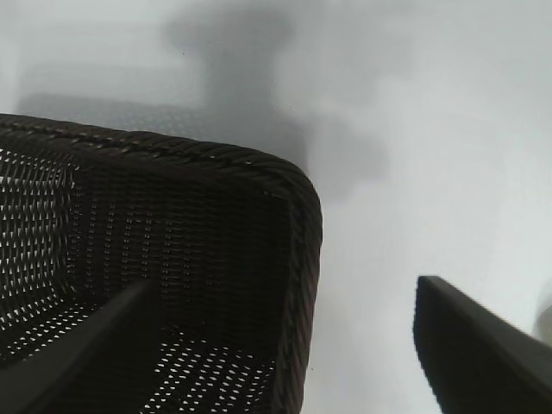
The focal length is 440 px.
Comparing how far pixel (33, 260) and pixel (398, 16) are from the camera, the farther is pixel (33, 260).
Pixel (168, 206) lies at roughly 370 millimetres from the camera.
The camera is separated from pixel (440, 74) by 308 millimetres.
The distance between the camera and pixel (78, 282) comes out to 397 millimetres.
From the viewpoint of this photo, pixel (192, 235) is 362 millimetres away.
The distance between the camera and pixel (445, 372) comes out to 103 millimetres.
A straight line from pixel (168, 206) to pixel (78, 282) would be 113 millimetres long.
